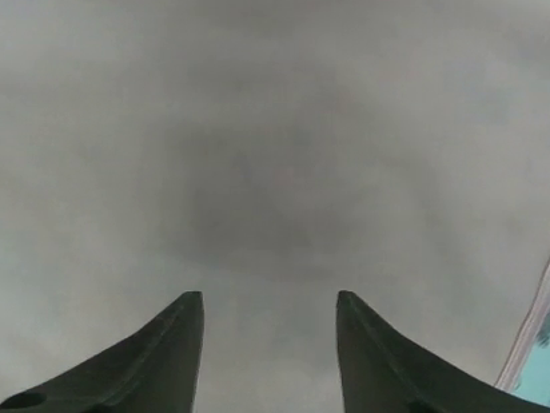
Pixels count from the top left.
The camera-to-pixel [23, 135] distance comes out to 169 mm.
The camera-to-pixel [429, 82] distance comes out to 156 mm.
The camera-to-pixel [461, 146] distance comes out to 161 mm.
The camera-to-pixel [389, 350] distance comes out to 97 mm.
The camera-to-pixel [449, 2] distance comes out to 148 mm.
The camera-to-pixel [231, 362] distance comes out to 194 mm.
